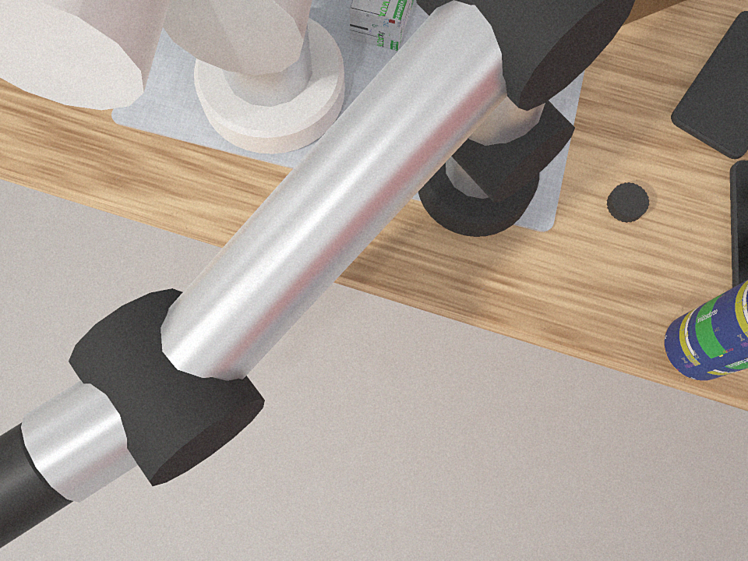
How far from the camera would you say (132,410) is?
0.34 meters

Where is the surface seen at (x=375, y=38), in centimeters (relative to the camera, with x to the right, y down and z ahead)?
(0.1, -21.4, 59.5)

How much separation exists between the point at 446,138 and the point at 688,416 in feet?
3.90

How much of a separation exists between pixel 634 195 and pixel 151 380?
411 millimetres

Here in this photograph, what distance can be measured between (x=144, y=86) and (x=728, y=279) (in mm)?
465

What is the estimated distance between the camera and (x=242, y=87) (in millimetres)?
526

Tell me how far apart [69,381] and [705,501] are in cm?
123.7

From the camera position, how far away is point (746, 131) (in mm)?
580

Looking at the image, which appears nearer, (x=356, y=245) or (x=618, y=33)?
(x=356, y=245)

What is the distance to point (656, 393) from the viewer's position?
4.346ft

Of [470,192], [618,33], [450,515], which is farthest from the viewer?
[450,515]

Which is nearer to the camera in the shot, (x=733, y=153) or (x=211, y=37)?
(x=211, y=37)

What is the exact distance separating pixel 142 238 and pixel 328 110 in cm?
96.3

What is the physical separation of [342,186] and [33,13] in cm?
16.0

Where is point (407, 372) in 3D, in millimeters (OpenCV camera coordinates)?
(67, 181, 1328)

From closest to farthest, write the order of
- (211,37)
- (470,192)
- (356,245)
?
(356,245)
(211,37)
(470,192)

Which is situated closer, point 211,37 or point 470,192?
point 211,37

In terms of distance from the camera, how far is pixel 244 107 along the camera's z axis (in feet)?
1.78

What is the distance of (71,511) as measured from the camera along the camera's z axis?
123.8cm

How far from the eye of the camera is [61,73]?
352mm

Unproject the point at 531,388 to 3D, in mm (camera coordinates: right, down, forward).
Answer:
(310, 212, 1323)

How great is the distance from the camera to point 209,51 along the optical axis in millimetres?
457

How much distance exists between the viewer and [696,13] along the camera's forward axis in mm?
625
